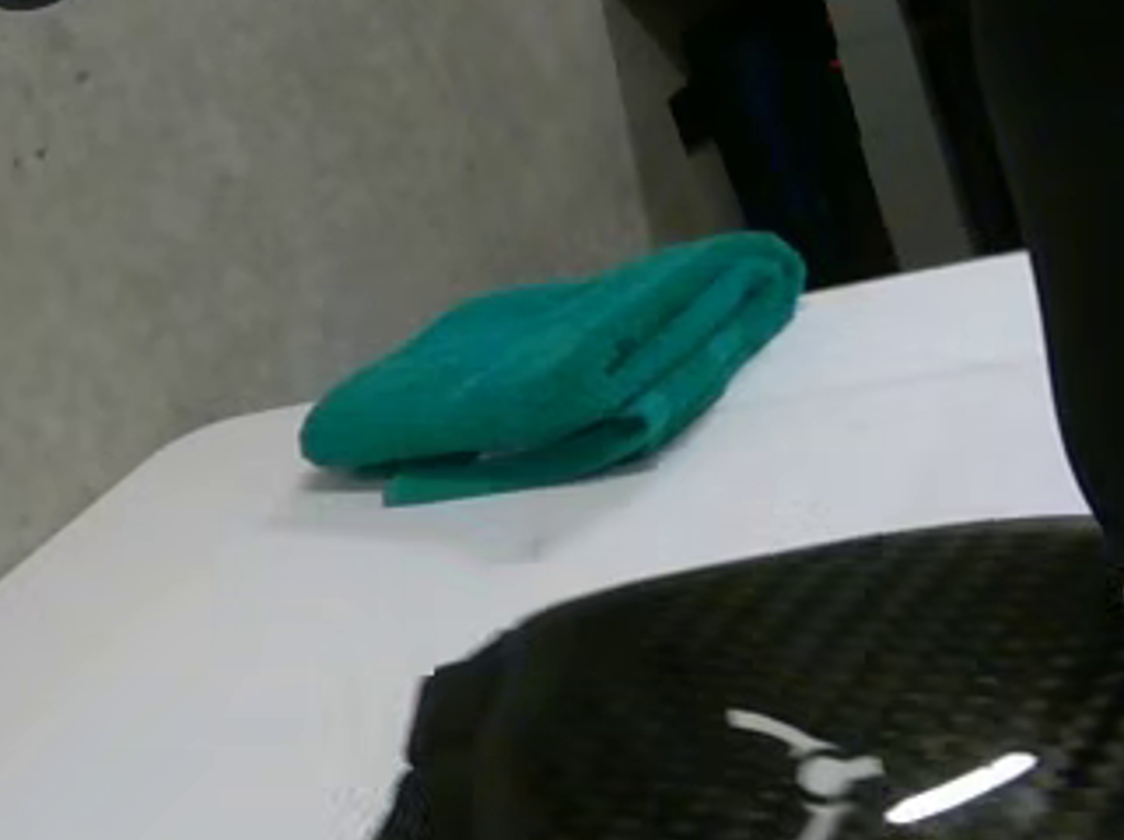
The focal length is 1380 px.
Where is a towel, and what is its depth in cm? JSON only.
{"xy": [540, 386], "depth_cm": 58.1}
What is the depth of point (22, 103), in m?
0.888
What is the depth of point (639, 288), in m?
0.616
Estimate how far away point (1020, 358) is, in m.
0.548
